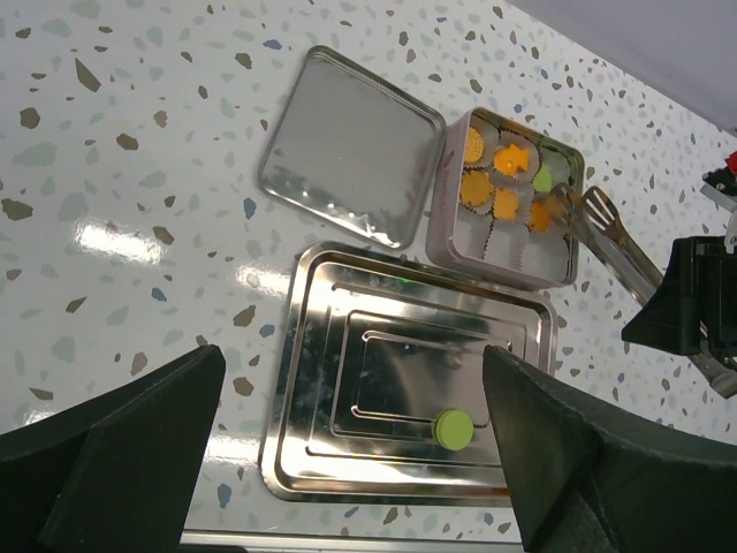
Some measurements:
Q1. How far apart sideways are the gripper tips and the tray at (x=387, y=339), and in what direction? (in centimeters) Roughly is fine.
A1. right 2

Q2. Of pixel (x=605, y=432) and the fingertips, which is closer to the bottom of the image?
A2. pixel (x=605, y=432)

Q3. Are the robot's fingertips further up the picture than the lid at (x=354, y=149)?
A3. no

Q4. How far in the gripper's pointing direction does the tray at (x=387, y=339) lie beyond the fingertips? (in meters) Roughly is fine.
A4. 0.20

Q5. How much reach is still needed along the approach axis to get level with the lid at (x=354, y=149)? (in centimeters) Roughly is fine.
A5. 36

